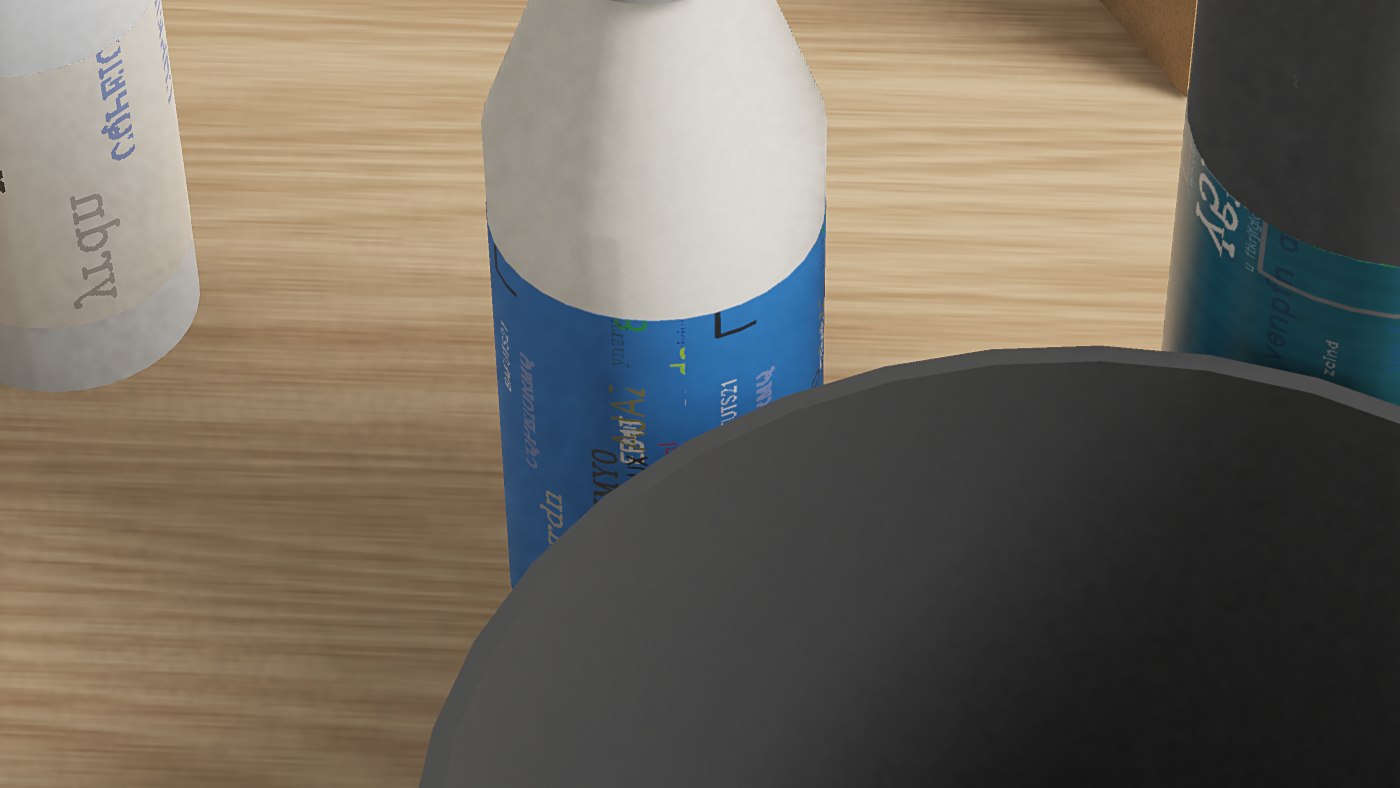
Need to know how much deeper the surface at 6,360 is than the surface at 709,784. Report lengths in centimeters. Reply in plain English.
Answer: That's about 9.3cm.
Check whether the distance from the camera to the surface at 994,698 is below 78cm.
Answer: yep
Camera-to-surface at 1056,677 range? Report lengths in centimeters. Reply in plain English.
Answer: I'd say 58.3cm.
